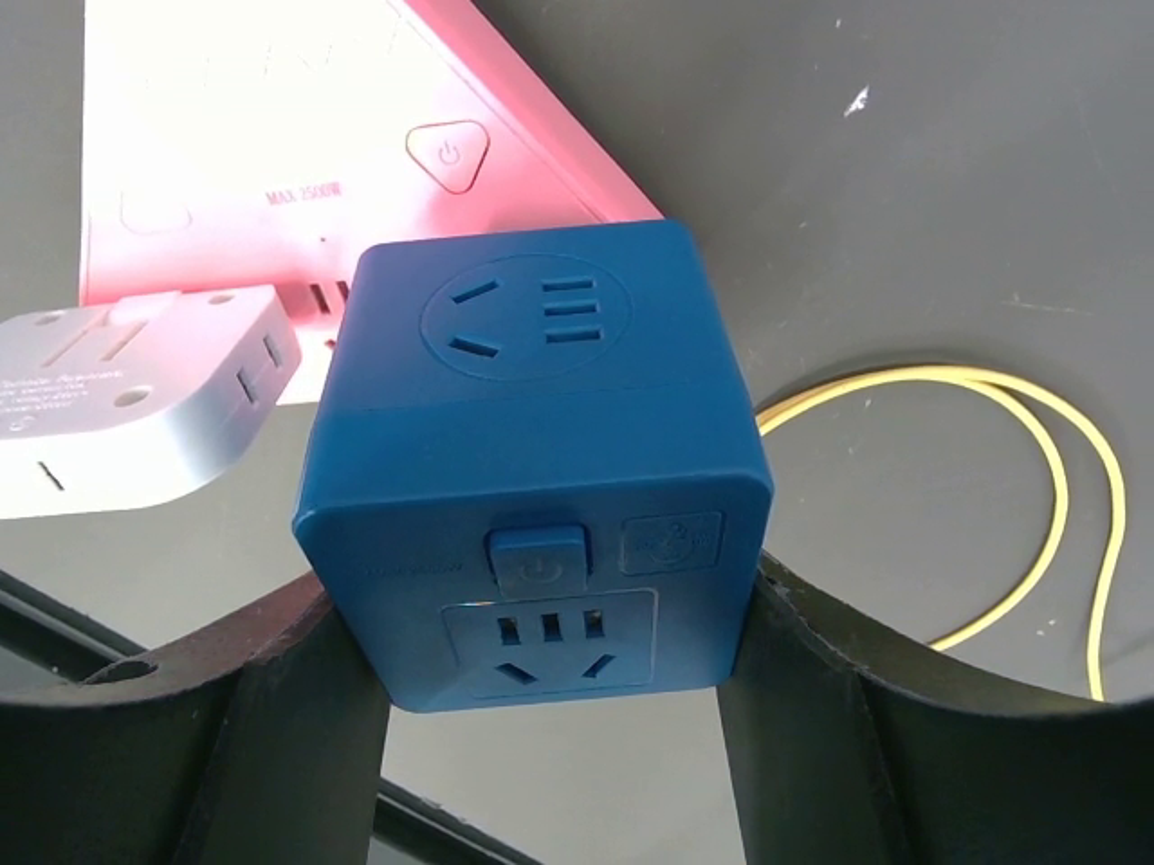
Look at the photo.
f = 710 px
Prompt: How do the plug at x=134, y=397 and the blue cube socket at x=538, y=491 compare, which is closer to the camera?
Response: The blue cube socket

